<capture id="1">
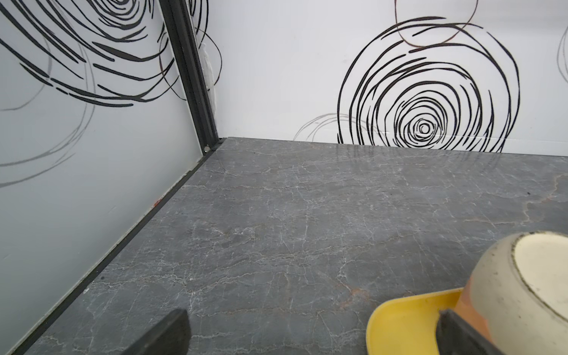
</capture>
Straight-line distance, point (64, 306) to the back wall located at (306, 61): 44.6 cm.
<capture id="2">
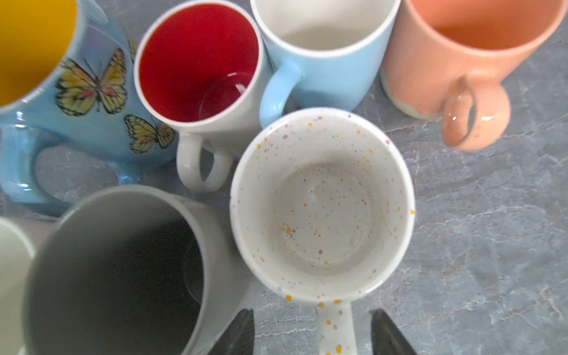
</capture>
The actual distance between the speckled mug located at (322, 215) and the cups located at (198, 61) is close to 15.2 cm.
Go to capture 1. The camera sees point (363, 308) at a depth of 22.3 cm.
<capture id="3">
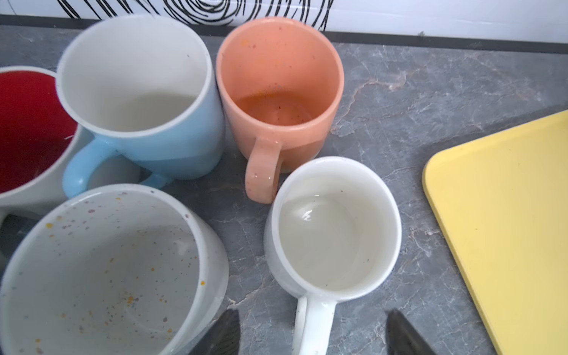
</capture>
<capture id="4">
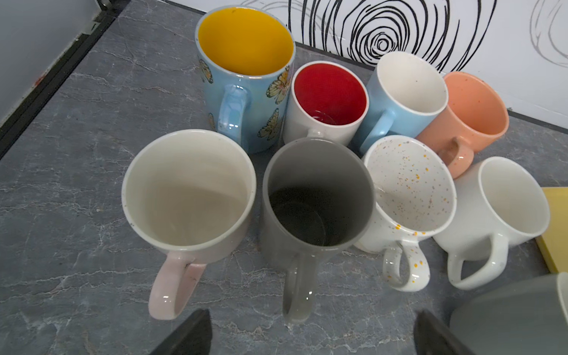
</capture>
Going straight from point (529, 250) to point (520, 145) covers 17.8 cm.
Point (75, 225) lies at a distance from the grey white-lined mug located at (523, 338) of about 38.2 cm.
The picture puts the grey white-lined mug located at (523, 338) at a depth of 17.1 cm.
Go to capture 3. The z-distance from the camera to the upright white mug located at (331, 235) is 23.6 cm.
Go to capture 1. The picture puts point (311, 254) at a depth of 27.6 cm.
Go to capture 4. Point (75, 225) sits 25.6 cm from the camera.
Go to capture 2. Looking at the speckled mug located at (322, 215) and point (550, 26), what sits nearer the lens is point (550, 26).
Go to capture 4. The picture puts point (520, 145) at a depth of 38.5 cm.
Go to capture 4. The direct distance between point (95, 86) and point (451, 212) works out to 39.8 cm.
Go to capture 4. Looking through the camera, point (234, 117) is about 20.5 cm away.
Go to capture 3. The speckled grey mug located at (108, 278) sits 20.5 cm from the camera.
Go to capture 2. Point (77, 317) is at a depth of 12.6 cm.
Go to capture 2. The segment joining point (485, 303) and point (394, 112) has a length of 15.9 cm.
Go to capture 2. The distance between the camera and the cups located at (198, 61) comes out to 21.1 cm.
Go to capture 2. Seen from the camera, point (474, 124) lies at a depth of 12.7 cm.
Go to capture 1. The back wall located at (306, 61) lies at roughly 46.8 cm from the camera.
